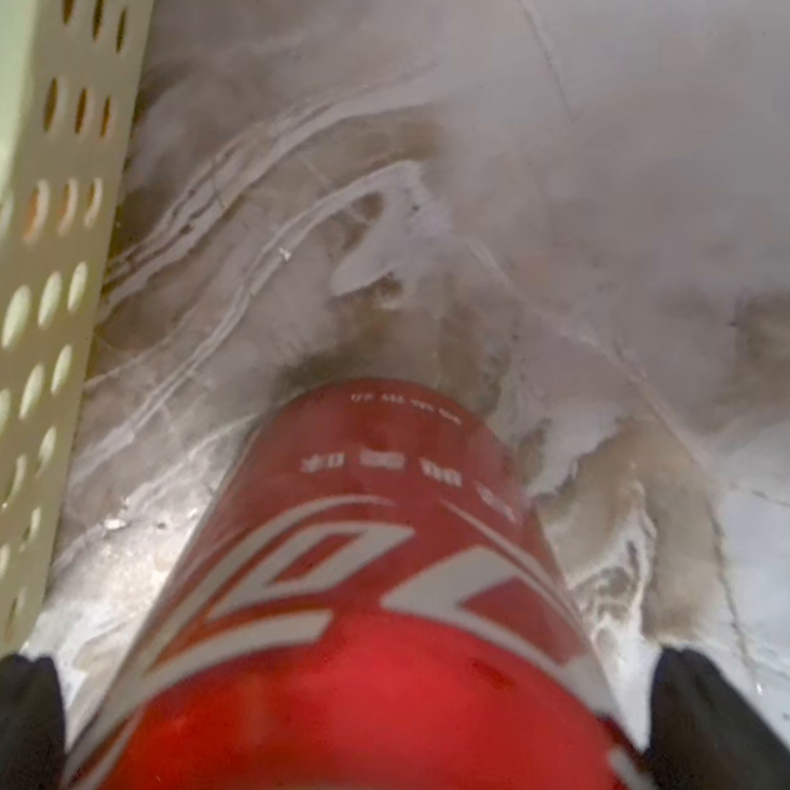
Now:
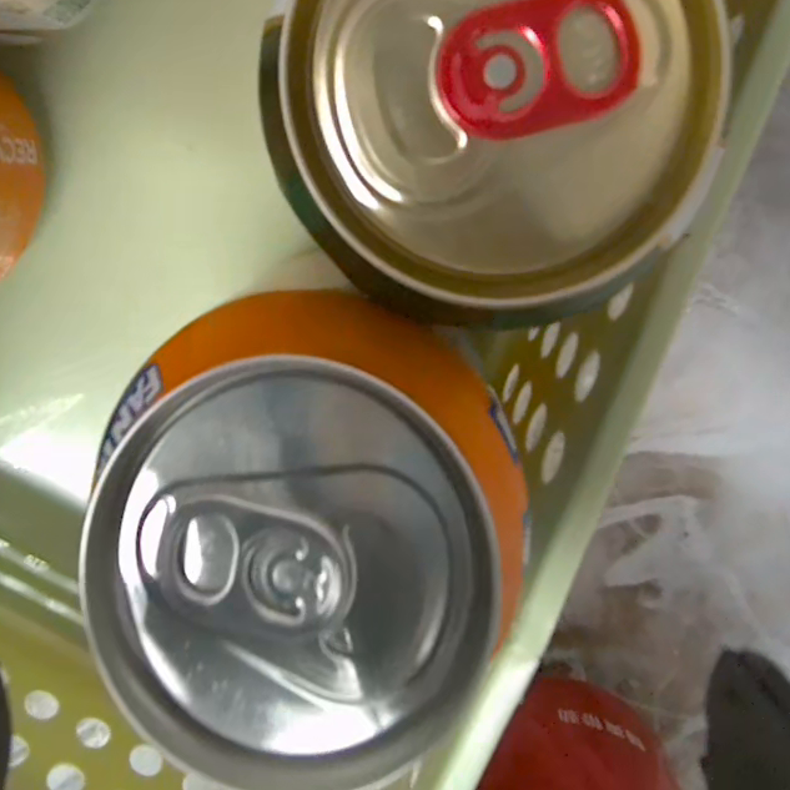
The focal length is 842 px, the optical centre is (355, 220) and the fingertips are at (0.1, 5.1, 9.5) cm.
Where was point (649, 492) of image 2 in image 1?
[362, 166]
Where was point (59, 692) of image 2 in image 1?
out of view
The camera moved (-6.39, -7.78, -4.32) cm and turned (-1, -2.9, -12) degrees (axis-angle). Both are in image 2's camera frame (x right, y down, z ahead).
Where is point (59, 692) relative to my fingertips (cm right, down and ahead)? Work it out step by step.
Same point in image 1: out of view, so can't triangulate
Depth ≈ 21.8 cm
Right of the camera ≈ -7.7 cm
Down from the camera ≈ 11.4 cm
Offset = (right, down, depth) - fingertips = (-7.7, 11.4, 21.8) - (0.1, 5.1, 9.5) = (-7.8, 6.3, 12.3) cm
Between the fingers? no
